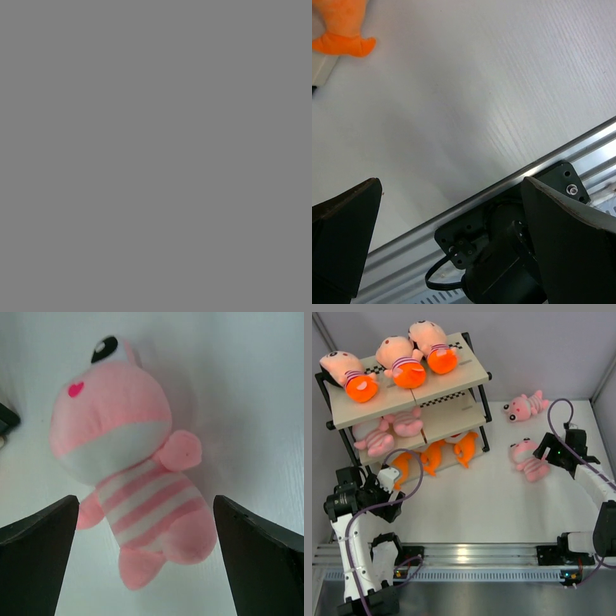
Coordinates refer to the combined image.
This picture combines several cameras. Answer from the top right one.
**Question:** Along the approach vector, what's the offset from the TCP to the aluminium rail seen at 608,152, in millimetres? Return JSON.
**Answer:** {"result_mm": 113}

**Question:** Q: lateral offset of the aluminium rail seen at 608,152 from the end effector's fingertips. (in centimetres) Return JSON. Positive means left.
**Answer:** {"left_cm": -19.3}

